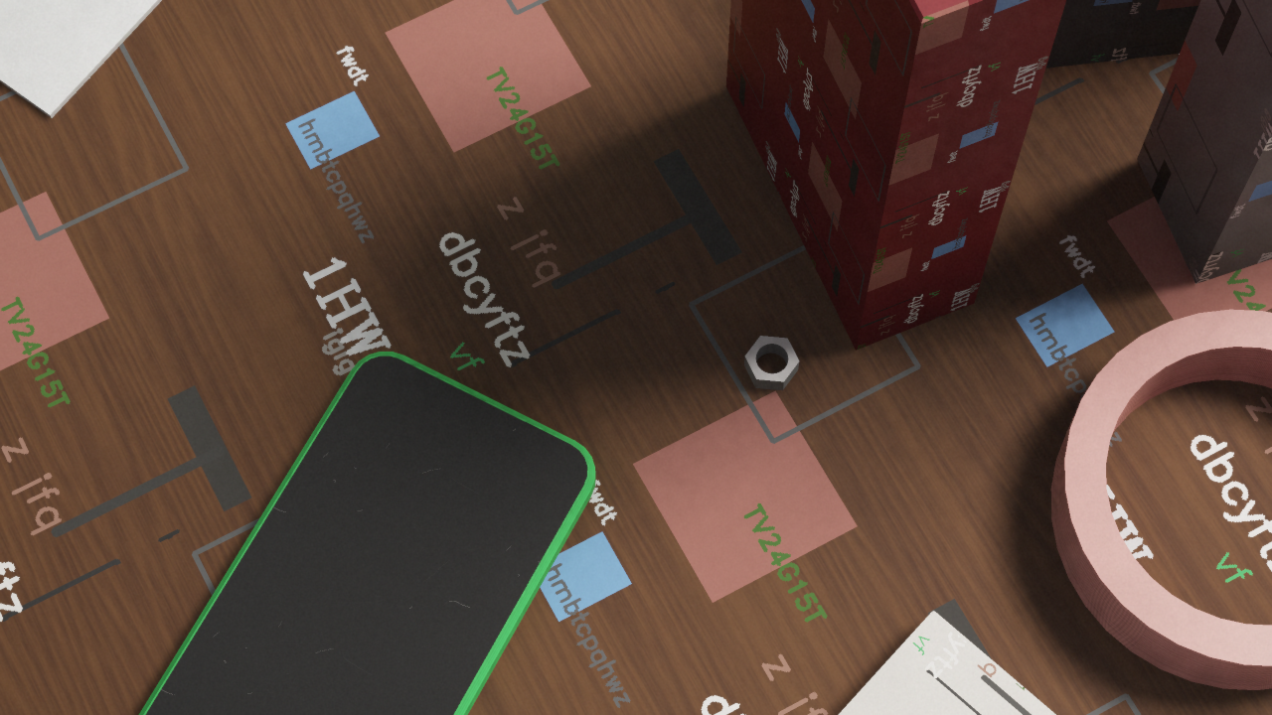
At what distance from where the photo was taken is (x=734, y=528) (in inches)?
26.04

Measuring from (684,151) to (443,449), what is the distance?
0.372ft

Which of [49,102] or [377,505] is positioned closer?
[377,505]

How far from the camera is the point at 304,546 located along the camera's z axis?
2.138ft

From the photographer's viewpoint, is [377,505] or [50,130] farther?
[50,130]

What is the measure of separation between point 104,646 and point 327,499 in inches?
2.73

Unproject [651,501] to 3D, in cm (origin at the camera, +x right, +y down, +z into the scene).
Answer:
(0.4, 3.9, 66.4)

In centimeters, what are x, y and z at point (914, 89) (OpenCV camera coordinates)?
(6.1, -5.8, 54.2)

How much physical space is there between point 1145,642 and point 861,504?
8.3cm

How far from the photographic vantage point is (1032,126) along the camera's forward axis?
0.706 metres

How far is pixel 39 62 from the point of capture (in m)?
0.713

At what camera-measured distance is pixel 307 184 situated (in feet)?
2.298

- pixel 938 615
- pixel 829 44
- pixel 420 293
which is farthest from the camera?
pixel 420 293

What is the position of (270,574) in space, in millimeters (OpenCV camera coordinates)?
(-95, 57, 649)

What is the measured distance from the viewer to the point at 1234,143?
0.627 m

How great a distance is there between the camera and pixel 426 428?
26.13 inches

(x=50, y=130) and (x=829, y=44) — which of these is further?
(x=50, y=130)

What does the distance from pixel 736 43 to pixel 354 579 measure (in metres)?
0.178

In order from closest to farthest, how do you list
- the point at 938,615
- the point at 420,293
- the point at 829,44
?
the point at 829,44 → the point at 938,615 → the point at 420,293

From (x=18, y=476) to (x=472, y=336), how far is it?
12.8 centimetres

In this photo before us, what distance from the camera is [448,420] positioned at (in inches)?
26.17

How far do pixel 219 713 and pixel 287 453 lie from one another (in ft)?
0.246

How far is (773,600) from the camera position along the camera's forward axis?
654mm
